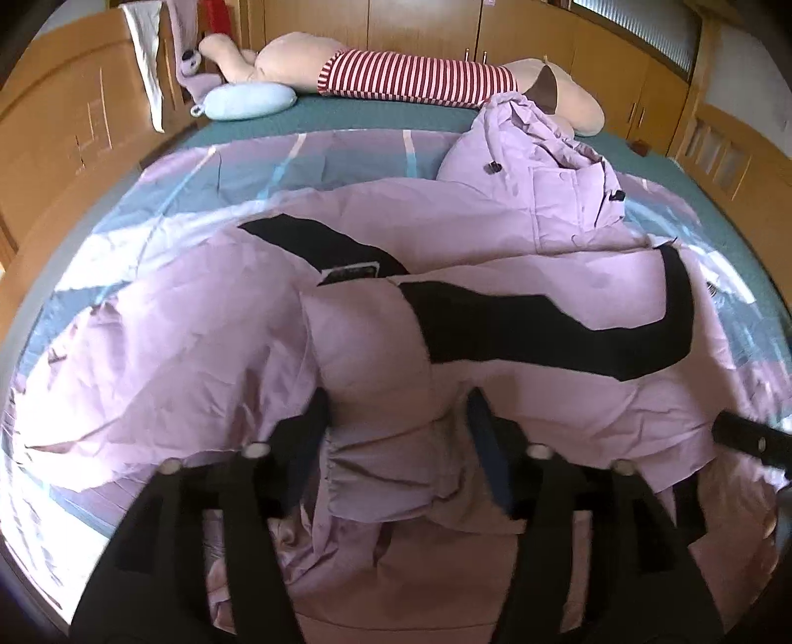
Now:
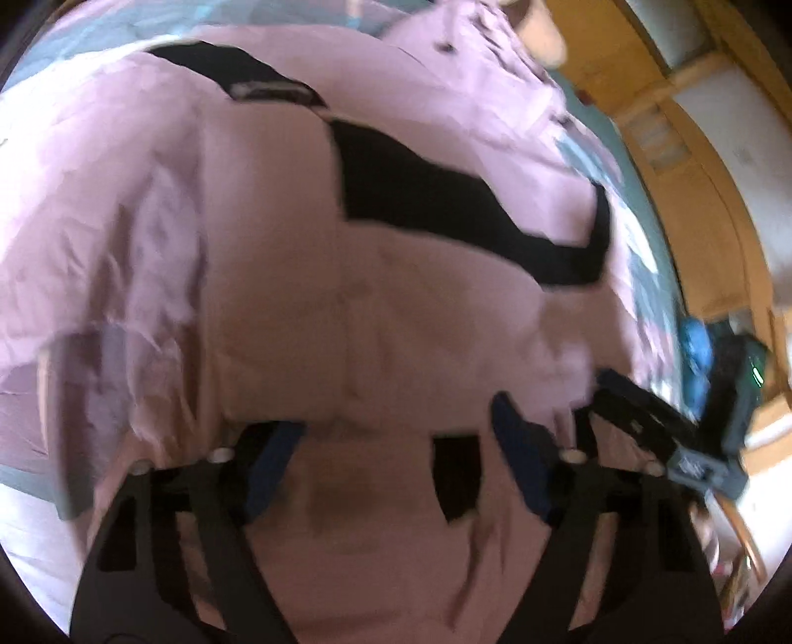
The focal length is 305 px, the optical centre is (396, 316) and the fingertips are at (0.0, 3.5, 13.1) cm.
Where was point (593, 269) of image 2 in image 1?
[681, 340]
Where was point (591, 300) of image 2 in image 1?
[687, 373]
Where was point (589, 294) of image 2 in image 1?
[683, 369]
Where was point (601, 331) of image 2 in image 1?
[705, 398]
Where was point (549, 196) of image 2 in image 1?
[618, 283]
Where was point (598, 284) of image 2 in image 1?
[691, 354]
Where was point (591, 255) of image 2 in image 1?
[679, 324]
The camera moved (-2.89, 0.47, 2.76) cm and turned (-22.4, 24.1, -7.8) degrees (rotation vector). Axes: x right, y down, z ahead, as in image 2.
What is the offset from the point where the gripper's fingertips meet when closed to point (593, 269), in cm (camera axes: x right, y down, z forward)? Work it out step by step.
In image 1: (681, 340)
Lens distortion: too large to triangulate
Depth: about 26.3 cm
Right of the camera: about 20.2 cm
Down from the camera: about -4.8 cm
From the fingertips = (right, down, depth) - fingertips = (20.2, -4.8, 26.3) - (0.0, 3.5, 13.1) = (20.2, -8.3, 13.2) cm
Between the fingers? no
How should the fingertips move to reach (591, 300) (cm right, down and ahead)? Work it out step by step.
In image 1: (687, 373)
Lens distortion: too large to triangulate
Depth: about 25.2 cm
Right of the camera: about 18.9 cm
Down from the camera: about -1.6 cm
From the fingertips = (right, down, depth) - fingertips = (18.9, -1.6, 25.2) - (0.0, 3.5, 13.1) = (18.9, -5.1, 12.1) cm
Between the fingers? no
